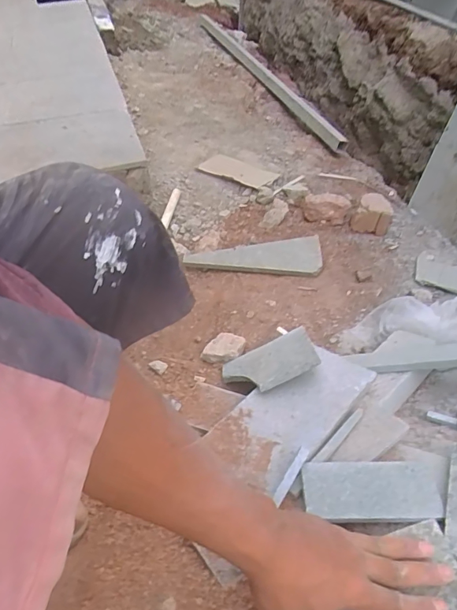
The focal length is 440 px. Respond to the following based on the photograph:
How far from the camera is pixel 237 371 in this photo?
705mm

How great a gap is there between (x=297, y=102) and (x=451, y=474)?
1.426m

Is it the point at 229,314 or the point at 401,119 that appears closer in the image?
the point at 229,314

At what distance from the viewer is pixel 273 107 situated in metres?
1.639

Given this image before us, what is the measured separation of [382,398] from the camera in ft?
2.068

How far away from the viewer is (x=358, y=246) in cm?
101.0

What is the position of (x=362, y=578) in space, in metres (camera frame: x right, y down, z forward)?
(0.107, 0.220, 0.356)

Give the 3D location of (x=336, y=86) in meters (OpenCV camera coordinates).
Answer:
(0.594, -1.207, 2.454)

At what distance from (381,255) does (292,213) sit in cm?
24.2

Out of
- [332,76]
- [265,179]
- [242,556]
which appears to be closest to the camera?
[242,556]

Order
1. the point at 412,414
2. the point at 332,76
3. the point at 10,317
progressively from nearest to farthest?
the point at 10,317 < the point at 412,414 < the point at 332,76

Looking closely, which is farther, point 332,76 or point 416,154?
point 332,76

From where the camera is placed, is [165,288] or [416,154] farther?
[416,154]

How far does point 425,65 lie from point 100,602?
6.924 feet

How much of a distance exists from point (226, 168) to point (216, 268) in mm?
404

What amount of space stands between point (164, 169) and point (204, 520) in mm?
1114

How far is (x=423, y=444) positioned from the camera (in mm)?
600

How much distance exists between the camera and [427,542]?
0.410 metres

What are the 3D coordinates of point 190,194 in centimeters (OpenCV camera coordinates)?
(-10.0, -29.0, 116.4)

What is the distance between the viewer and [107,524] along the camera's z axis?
1.818 ft

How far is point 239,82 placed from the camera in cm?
183.8

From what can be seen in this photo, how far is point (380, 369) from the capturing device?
0.674m

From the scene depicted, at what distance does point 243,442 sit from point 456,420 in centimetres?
30.0
